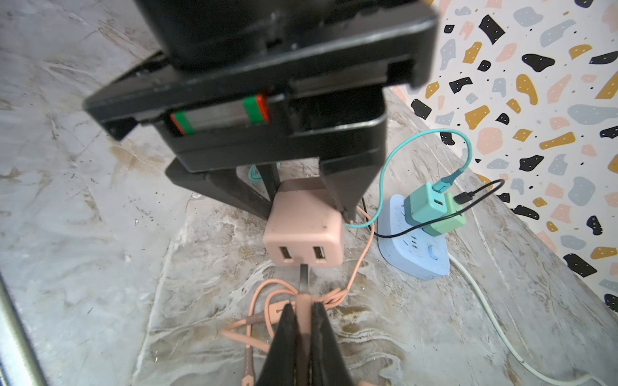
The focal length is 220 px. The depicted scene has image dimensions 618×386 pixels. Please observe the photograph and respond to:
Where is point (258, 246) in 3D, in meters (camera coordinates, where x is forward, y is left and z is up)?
(0.229, 0.049, -0.054)

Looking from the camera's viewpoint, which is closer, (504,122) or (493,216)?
(493,216)

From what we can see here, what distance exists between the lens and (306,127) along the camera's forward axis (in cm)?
6.1

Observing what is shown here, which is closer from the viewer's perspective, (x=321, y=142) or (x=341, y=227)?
(x=321, y=142)

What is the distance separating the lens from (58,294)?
155mm

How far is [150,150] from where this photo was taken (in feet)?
0.776

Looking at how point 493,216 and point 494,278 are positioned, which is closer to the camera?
point 494,278

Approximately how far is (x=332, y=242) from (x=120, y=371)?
0.174 meters

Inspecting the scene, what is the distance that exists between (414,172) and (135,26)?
517 millimetres

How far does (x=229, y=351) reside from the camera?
17.7 centimetres

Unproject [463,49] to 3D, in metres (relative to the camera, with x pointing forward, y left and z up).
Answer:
(0.498, -0.366, 0.306)

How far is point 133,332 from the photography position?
161 millimetres

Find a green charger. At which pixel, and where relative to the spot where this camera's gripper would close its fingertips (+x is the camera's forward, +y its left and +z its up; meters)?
[431,206], offset (0.166, -0.153, 0.034)

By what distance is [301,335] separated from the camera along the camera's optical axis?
80 mm

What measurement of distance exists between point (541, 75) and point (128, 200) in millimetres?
722

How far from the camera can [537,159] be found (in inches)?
19.07

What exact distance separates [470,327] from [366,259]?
16.6 centimetres

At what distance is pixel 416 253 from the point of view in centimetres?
27.4

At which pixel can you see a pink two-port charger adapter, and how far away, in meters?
(306,234), 0.105 meters
